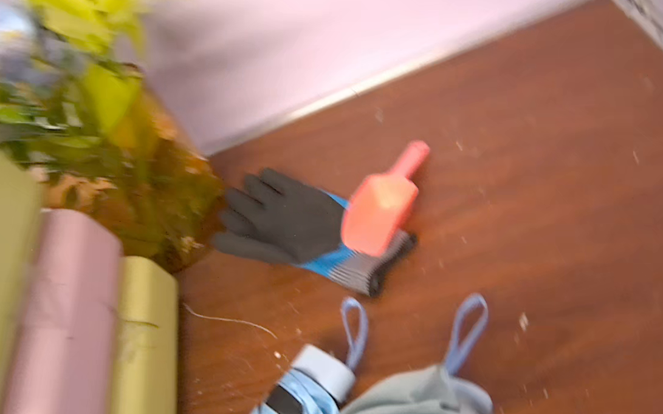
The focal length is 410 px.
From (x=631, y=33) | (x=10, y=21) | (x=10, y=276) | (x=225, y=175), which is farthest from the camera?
(x=225, y=175)

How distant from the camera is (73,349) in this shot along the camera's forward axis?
0.311 m

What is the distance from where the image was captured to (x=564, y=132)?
0.428 meters

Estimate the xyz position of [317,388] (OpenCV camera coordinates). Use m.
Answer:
(-0.010, 0.138, 0.316)

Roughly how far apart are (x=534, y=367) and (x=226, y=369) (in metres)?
0.285

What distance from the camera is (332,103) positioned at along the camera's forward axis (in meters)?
0.615

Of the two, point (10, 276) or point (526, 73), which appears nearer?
point (10, 276)

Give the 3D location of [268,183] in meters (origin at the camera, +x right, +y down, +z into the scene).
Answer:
(-0.075, -0.025, 0.516)

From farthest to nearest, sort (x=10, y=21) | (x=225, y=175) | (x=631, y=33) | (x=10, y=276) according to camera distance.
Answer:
(x=225, y=175) > (x=631, y=33) > (x=10, y=21) > (x=10, y=276)

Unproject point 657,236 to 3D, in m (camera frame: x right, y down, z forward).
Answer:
(0.271, 0.023, 0.322)

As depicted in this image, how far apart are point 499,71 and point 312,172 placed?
26.5cm

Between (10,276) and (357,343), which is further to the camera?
(357,343)

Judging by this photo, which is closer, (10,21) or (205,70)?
(10,21)

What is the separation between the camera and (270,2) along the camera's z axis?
522mm

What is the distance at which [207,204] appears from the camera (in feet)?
1.773

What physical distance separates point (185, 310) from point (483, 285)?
330 millimetres

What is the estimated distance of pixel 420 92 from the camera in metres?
0.562

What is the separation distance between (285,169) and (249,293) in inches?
7.22

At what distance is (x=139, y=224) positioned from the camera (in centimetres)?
47.6

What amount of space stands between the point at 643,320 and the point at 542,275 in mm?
78

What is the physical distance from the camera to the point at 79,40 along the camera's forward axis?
0.374 metres

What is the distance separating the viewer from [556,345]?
11.71 inches

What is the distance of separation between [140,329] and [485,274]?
327 millimetres
